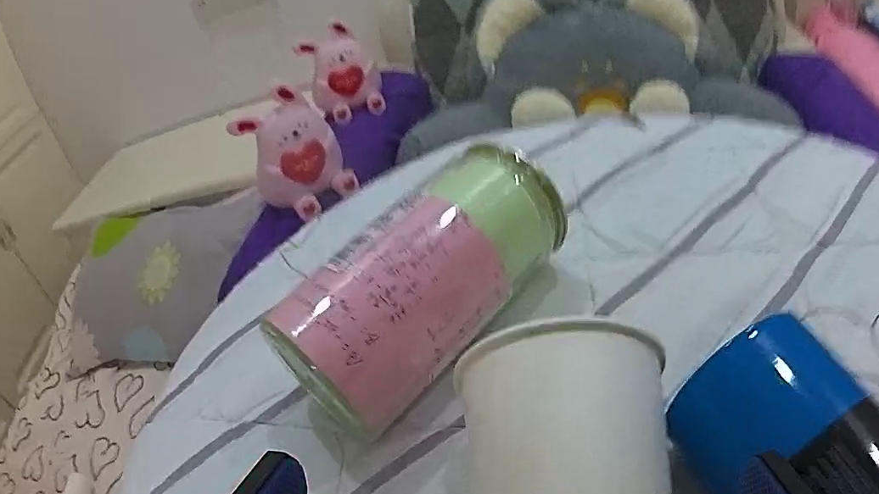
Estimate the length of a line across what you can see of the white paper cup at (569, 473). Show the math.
Actual span ≈ 5.7 cm
Endpoints: (474, 482), (668, 464)
Apparent span = √((668 - 474)² + (482 - 464)²) = 195 px
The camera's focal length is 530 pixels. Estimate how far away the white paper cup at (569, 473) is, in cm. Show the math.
Distance = focal length · actual span / apparent span = 530 · 5.7 / 195 = 15.5 cm
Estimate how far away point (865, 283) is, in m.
0.227
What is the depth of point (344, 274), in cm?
18.7
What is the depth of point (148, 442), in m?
0.219
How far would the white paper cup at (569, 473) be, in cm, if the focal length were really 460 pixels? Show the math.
Distance = focal length · actual span / apparent span = 460 · 5.7 / 195 = 13.4 cm
